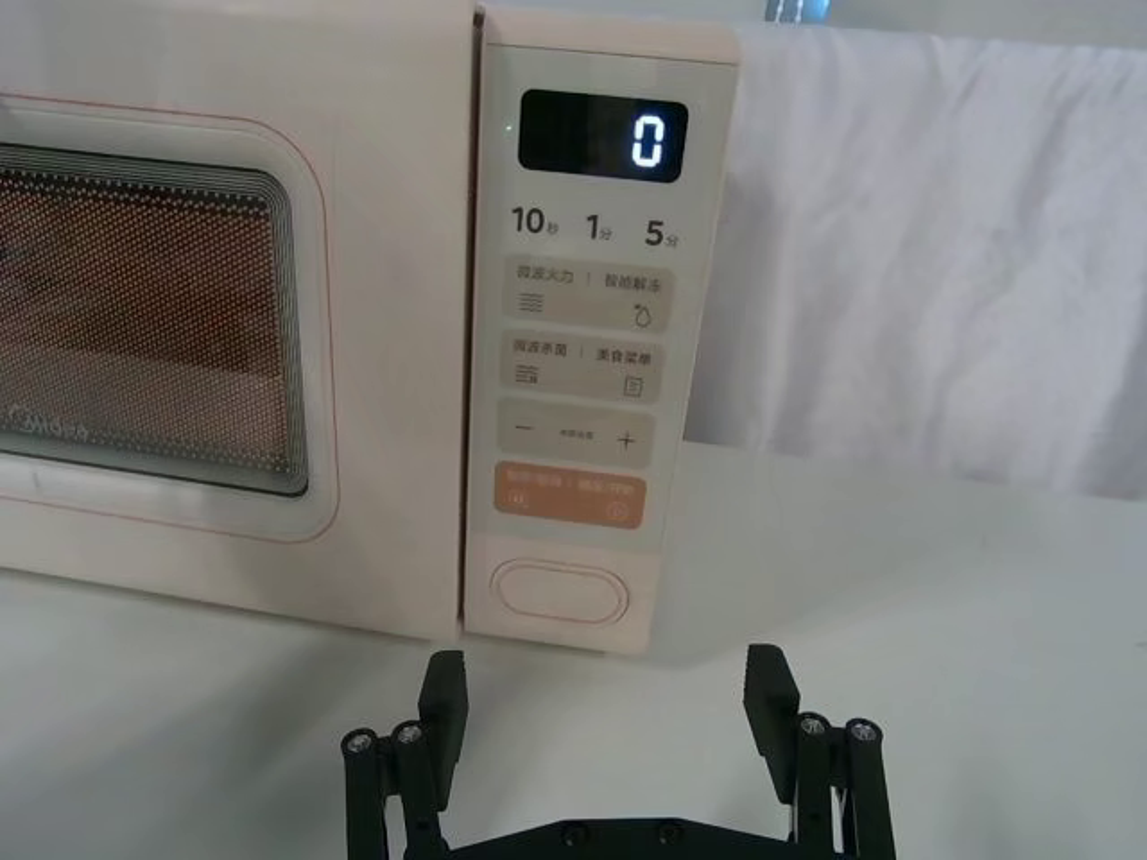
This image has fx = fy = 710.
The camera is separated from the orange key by 27.5 cm.
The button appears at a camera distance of 29.5 cm.
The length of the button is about 5.8 cm.
